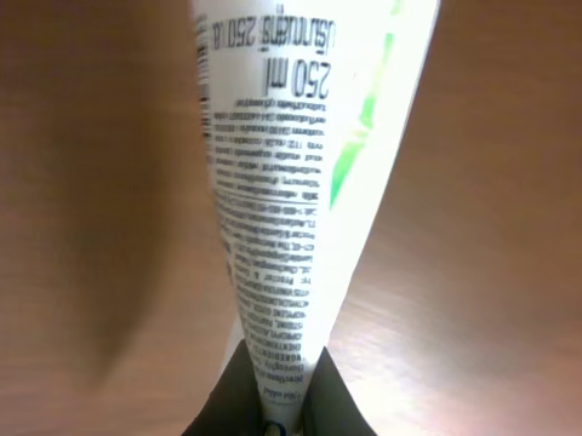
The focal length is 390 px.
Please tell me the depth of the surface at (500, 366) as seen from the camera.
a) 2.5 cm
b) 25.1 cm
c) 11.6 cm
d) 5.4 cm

b)

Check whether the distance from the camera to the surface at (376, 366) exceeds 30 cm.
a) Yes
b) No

b)

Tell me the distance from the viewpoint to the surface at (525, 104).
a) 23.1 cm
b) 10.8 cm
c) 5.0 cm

a)

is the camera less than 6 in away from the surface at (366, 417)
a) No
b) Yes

a)

